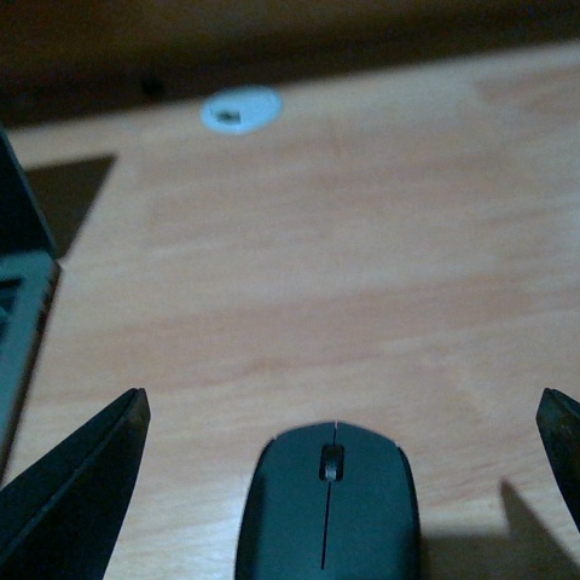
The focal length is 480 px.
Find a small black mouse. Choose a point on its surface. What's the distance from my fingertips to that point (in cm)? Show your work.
Where the fingertips would meet: pixel (330, 403), depth ≈ 10.0 cm
Small black mouse: pixel (331, 510), depth ≈ 15.6 cm
Forward = object depth - fingertip depth = 15.6 - 10.0 = 5.6 cm
Right of the fingertips ≈ 0.5 cm
Down from the fingertips ≈ 4.7 cm
Straight-line distance = √(forward² + right² + down²) = √(5.6² + 0.5² + 4.7²) = 7.3 cm
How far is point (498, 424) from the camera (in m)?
0.20
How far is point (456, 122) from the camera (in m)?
0.34
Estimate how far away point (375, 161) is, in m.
0.32
